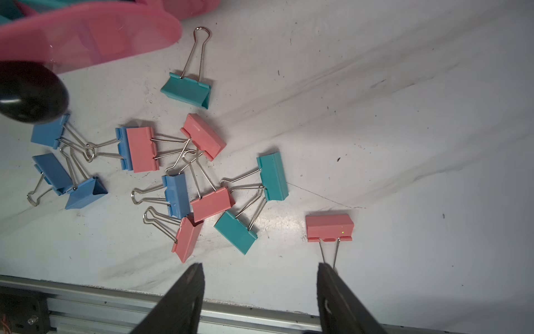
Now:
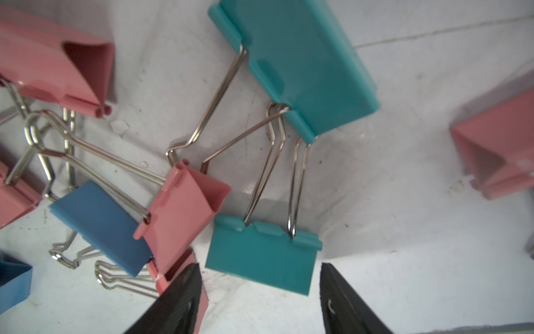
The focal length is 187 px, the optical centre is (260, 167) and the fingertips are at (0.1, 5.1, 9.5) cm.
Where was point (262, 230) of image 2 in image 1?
[239, 223]
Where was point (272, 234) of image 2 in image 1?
[242, 226]
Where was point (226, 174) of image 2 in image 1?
[236, 197]
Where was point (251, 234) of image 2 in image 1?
[235, 222]
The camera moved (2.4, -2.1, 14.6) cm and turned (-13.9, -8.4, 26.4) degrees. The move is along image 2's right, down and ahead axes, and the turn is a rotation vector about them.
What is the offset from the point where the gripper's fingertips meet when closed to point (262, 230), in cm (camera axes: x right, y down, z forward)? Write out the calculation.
Same point in image 1: (239, 223)
Lens distortion: small, but non-square pixels can throw off triangulation
Depth by eye ≈ 8.5 cm
Right of the camera ≈ 0.1 cm
Down from the camera ≈ 2.7 cm
From the fingertips = (right, down, depth) − fingertips = (0.1, 2.7, 8.5) − (0.1, 5.1, 9.5) = (0.0, -2.4, -1.0) cm
Would closing now pinch that exact spot? no
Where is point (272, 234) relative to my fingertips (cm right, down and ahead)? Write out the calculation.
Same point in image 1: (242, 226)
Lens distortion: small
Corrected for the turn = (242, 226) rotated by (13.9, 8.4, -26.4) degrees = (286, 176)
Shift in y = 176 − 234 = -58 px
Pixels from centre = 176 − 167 = 9 px
Depth = (focal length × move down − pixels from centre × move ahead) / shift = (187 × (-2.1) − 9 × 14.6) / (-58) = (-392.7 − 131.4) / (-58) = -524.1 / (-58) = 9.0 cm
Right of the camera ≈ 0.6 cm
Down from the camera ≈ 3.0 cm
From the fingertips = (right, down, depth) − fingertips = (0.6, 3.0, 9.0) − (0.1, 5.1, 9.5) = (0.5, -2.1, -0.5) cm
Would closing now pinch that exact spot? no
